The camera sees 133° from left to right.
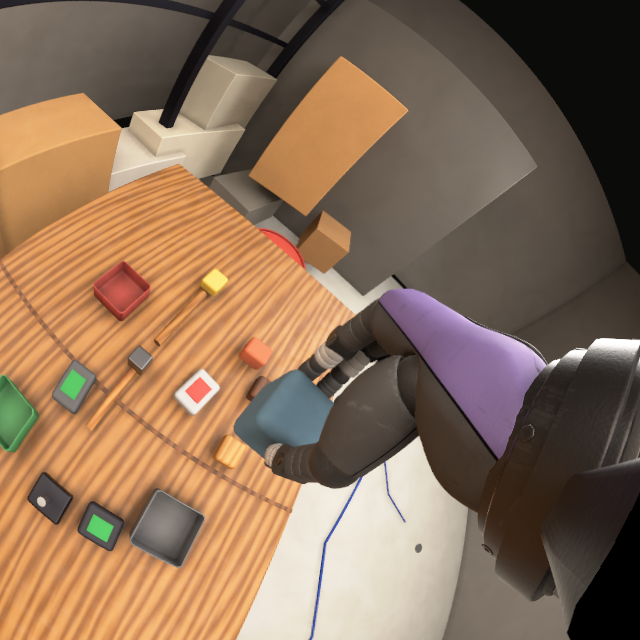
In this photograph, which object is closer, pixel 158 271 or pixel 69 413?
pixel 69 413

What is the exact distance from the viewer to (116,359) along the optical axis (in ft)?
1.45

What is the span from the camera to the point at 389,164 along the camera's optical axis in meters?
1.68

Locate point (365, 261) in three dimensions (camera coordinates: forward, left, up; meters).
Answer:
(2.243, -0.379, 0.487)

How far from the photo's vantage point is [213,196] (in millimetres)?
831

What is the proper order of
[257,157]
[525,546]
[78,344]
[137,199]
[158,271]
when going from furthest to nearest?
[257,157] → [137,199] → [158,271] → [78,344] → [525,546]

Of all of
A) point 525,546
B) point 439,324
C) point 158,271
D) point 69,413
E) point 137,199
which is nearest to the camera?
point 525,546

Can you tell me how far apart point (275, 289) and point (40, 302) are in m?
0.64

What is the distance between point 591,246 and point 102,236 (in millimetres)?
3970

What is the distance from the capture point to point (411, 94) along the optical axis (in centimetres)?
130.2

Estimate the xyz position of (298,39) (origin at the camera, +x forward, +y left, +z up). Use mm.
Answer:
(1125, 140, 1821)

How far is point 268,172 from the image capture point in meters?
1.46

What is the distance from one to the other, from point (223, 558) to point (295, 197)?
170.0 centimetres

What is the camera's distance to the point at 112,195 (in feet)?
1.88

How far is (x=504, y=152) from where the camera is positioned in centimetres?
132.4

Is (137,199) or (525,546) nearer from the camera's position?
(525,546)

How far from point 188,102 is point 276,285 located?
1.30 m

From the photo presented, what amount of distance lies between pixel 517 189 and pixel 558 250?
889mm

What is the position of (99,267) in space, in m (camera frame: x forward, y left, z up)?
(0.487, 0.508, 0.121)

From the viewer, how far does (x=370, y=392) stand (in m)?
0.08

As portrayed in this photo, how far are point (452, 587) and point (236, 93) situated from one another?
13.029 ft

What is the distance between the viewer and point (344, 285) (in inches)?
93.74

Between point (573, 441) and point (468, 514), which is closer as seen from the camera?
point (573, 441)
